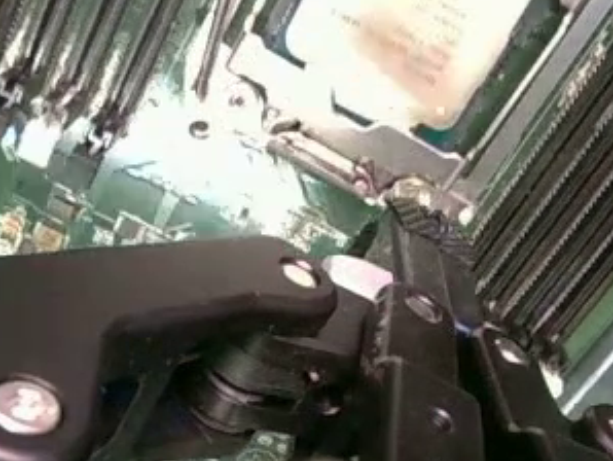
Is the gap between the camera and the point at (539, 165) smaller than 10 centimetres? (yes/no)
no
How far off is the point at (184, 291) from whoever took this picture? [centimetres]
9.7 centimetres
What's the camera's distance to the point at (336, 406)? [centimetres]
11.3 centimetres
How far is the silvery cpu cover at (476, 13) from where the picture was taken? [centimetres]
17.7 centimetres
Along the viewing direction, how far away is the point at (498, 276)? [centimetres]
20.7 centimetres
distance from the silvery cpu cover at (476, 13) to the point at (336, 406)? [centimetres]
10.0 centimetres
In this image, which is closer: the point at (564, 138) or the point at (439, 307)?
the point at (439, 307)
